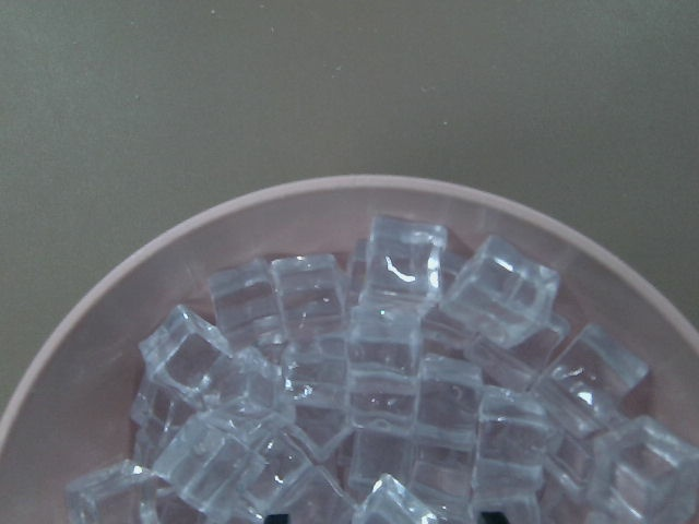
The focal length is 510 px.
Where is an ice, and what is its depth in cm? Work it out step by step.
Position in the image: (500, 295)
Endpoints: (462, 270), (546, 321)
Size in pixels = √((546 − 462)² + (321 − 270)²) = 98 px
Physical size ≈ 3.0 cm
Depth = focal length × physical size / size in pixels = 510 × 3.0 / 98 = 15.6 cm
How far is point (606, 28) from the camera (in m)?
0.238
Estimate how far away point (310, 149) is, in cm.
24.1
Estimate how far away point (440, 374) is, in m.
0.167
